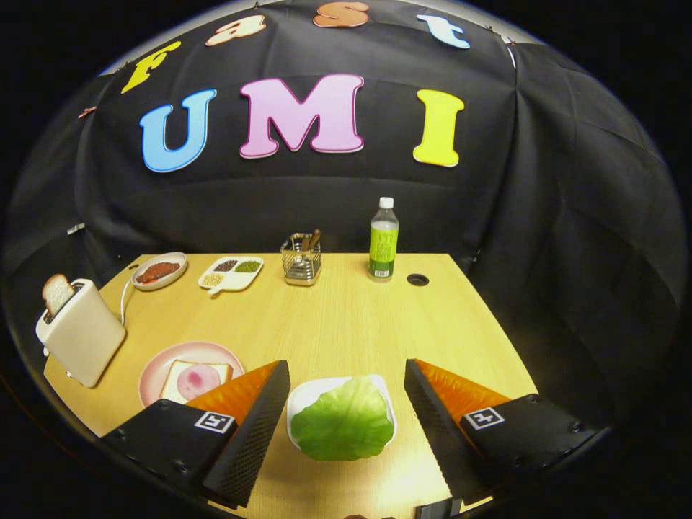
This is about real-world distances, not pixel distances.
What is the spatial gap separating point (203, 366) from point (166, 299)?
1.093ft

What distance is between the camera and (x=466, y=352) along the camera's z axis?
1.128 feet

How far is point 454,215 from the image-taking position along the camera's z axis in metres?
0.769

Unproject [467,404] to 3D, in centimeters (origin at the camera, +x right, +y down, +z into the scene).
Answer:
(5.4, 7.4, 7.5)

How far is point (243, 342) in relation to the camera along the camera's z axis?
37.5cm

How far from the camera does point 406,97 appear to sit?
0.544m

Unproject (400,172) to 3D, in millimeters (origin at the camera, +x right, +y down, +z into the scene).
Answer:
(168, -313, 681)

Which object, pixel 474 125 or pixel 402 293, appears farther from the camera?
pixel 474 125

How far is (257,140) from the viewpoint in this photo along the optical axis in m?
0.595

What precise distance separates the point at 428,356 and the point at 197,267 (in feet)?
2.379

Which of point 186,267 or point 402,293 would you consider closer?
point 402,293

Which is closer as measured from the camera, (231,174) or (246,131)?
(246,131)

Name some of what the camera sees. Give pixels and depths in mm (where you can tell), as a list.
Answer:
- pink plate (153, 372)
- wooden table (343, 324): 432 mm
- green lettuce leaf (343, 421)
- small white tray (303, 392): 279 mm
- green-labelled bottle (384, 241): 515 mm
- wire utensil holder (301, 261)

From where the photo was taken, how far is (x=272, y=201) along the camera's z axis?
2.301 ft

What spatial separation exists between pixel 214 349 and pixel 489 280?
962 millimetres

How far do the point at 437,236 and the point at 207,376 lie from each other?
821 millimetres

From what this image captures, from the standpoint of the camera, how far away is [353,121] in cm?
58.6

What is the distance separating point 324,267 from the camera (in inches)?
26.14
